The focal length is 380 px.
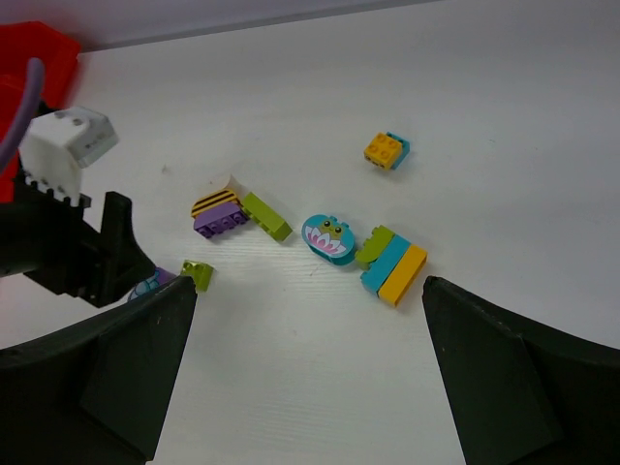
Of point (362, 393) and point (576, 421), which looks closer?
point (576, 421)

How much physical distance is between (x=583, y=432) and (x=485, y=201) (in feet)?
1.302

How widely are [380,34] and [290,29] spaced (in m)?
0.142

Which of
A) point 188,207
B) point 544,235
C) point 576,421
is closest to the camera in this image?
point 576,421

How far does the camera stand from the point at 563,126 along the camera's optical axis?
432mm

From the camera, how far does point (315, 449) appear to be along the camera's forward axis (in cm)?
37.3

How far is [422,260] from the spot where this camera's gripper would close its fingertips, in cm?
26.2

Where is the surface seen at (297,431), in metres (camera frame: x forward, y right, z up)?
(0.383, -0.009, -0.202)

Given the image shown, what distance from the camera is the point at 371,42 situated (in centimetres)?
54.2

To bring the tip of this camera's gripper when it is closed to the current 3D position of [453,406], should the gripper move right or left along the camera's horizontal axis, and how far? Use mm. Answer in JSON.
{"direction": "right", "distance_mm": 46}

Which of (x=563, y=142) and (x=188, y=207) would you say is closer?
(x=563, y=142)

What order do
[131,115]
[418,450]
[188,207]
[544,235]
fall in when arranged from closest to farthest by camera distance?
[418,450] < [544,235] < [188,207] < [131,115]

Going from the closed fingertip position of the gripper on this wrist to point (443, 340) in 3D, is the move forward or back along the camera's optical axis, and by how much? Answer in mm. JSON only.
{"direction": "back", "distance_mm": 22}

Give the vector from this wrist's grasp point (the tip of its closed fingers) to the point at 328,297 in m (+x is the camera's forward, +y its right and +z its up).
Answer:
(0.275, 0.025, -0.053)

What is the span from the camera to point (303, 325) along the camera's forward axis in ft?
1.377

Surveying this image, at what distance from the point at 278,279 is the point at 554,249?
0.295 meters

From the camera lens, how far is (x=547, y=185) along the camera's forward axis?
41.2 cm

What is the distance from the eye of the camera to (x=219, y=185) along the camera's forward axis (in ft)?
1.562

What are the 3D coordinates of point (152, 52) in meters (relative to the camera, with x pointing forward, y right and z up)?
(0.646, -0.263, 0.305)

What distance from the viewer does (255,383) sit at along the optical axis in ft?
1.345

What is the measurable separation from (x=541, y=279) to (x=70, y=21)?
0.823 metres

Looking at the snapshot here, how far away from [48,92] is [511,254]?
0.727 m

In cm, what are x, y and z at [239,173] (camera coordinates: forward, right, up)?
(51.3, -9.0, 7.7)

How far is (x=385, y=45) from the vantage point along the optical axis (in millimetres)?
535

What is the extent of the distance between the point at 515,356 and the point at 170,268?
46.0cm

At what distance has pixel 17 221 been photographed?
270 millimetres
